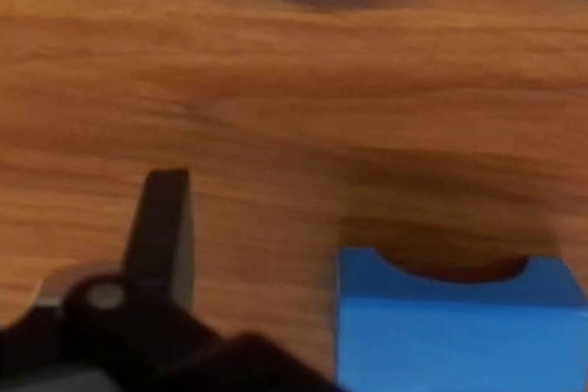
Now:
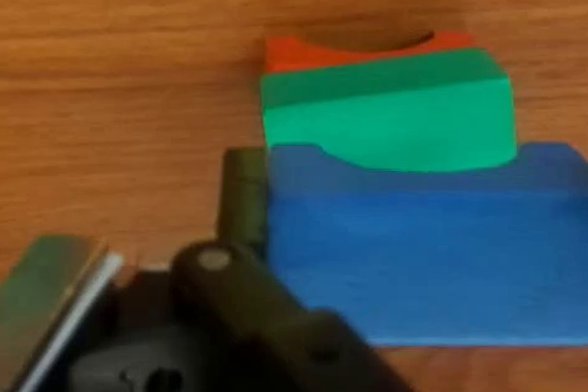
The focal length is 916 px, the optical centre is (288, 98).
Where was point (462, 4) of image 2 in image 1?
out of view
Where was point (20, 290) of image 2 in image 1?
on the gripper
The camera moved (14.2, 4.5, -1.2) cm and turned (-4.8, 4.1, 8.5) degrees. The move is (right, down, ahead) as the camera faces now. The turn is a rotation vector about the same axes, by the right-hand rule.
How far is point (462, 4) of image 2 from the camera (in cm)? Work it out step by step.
Match in image 1: out of view, so can't triangulate
Depth ~ 27.7 cm
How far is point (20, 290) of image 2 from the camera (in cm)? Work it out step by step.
Match in image 1: it moves with the camera, so can't triangulate
Depth ~ 11.2 cm
